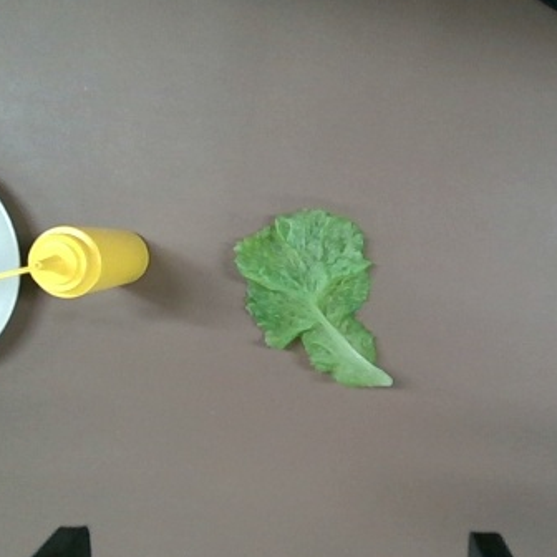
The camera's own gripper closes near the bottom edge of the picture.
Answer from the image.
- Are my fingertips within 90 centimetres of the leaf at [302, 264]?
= Yes
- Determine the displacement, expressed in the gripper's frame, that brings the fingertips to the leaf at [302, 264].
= Left by 0.7 centimetres, up by 5.6 centimetres, forward by 39.4 centimetres
